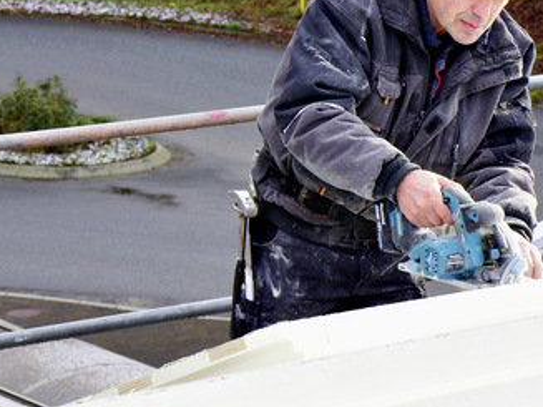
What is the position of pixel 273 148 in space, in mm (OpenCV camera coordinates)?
(4, -131, 3090)

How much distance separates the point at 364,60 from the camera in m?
2.96

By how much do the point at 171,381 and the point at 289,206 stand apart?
1320mm

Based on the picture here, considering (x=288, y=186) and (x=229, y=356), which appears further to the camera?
(x=288, y=186)

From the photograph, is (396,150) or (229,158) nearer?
(396,150)

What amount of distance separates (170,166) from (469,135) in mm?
11853

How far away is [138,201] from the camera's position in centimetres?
1338

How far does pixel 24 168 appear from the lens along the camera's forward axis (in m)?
14.4

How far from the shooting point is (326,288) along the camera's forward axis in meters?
3.22

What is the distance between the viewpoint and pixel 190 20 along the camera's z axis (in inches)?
930

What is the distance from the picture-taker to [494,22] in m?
3.07

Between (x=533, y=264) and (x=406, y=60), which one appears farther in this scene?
(x=406, y=60)

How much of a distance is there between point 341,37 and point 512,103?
0.51 metres

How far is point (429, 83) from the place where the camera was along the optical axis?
308 centimetres

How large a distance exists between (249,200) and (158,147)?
12.4 meters

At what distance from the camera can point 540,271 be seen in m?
2.57

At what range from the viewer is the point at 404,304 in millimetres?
1713

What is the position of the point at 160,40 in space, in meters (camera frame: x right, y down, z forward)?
(-1.92, -2.82, 22.37)

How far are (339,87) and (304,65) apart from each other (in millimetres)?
94

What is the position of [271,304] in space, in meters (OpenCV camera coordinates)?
(0.00, 0.25, 3.25)

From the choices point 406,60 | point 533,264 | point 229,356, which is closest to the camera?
point 229,356

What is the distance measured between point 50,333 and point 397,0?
1.34 meters

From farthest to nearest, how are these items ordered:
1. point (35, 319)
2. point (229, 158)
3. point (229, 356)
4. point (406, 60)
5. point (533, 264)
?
1. point (229, 158)
2. point (35, 319)
3. point (406, 60)
4. point (533, 264)
5. point (229, 356)
